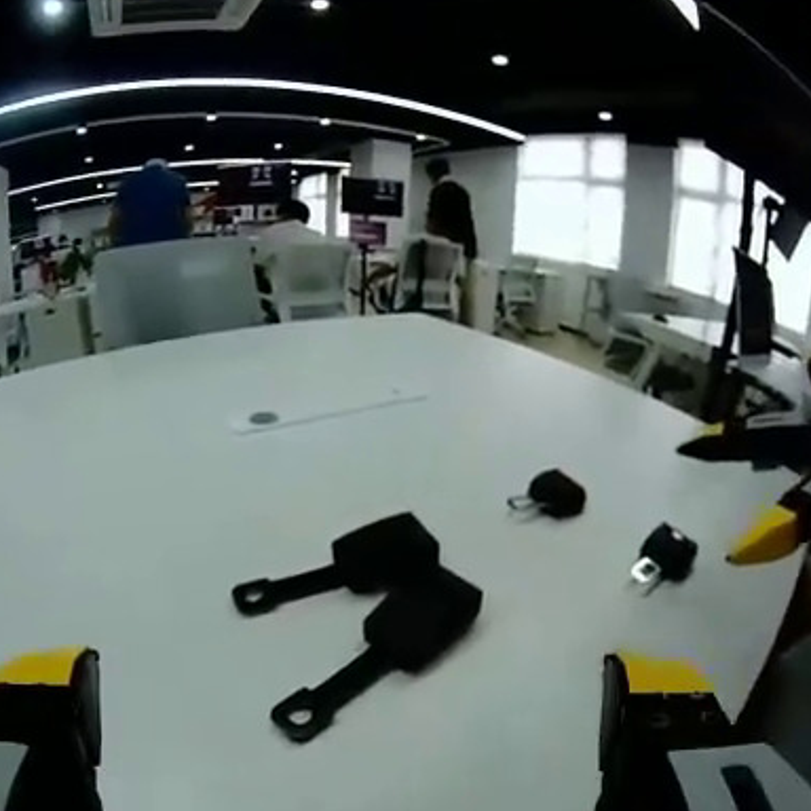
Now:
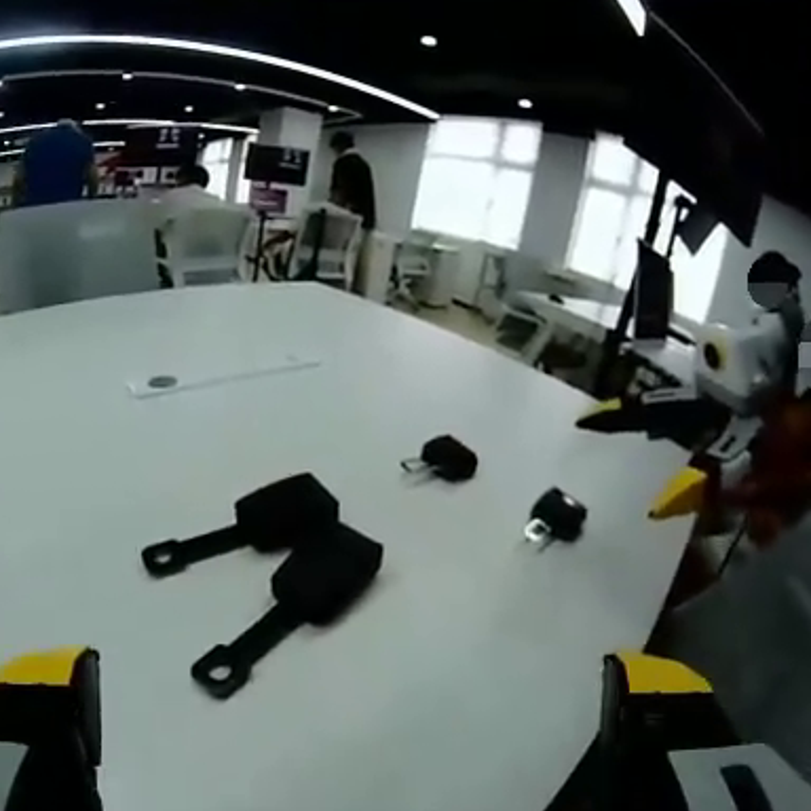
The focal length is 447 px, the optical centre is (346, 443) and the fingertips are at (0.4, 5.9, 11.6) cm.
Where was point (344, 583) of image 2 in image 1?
[440, 628]
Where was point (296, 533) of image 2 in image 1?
[394, 575]
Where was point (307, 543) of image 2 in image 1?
[404, 586]
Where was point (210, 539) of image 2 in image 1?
[304, 579]
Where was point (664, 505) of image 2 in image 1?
[745, 548]
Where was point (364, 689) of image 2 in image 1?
[452, 740]
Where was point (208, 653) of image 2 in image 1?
[290, 697]
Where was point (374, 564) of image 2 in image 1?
[473, 610]
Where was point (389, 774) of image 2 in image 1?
out of view
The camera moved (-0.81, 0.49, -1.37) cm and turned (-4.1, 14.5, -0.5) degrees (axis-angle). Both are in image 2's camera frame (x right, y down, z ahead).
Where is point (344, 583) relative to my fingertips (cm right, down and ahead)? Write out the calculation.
In image 1: (440, 628)
Lens distortion: too large to triangulate
Depth by eye ≈ 28.6 cm
Right of the camera ≈ -0.1 cm
Down from the camera ≈ 9.2 cm
Offset = (right, down, depth) − fingertips = (-0.1, 9.2, 28.6) − (0.4, 5.9, 11.6) = (-0.5, 3.3, 17.0) cm
Between the fingers? no
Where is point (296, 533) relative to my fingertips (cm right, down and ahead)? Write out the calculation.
In image 1: (394, 575)
Lens distortion: too large to triangulate
Depth by eye ≈ 33.7 cm
Right of the camera = (x − centre x) × depth / focal length = (296 − 346) × 33.7 / 447 = -3.8 cm
Down from the camera = (y − centre y) × depth / focal length = (533 − 443) × 33.7 / 447 = 6.8 cm
Offset = (right, down, depth) − fingertips = (-3.8, 6.8, 33.7) − (0.4, 5.9, 11.6) = (-4.2, 0.9, 22.1) cm
Between the fingers? no
